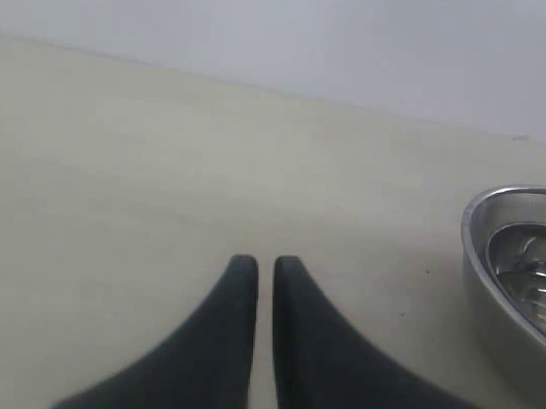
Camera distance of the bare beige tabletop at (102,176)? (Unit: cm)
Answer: 45.2
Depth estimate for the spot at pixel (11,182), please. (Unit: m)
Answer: 0.422
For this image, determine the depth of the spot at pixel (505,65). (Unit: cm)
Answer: 64.1
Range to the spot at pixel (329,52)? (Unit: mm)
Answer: 654
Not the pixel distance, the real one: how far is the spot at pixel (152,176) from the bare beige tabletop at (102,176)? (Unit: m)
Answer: 0.044
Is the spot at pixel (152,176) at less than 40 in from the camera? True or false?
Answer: true
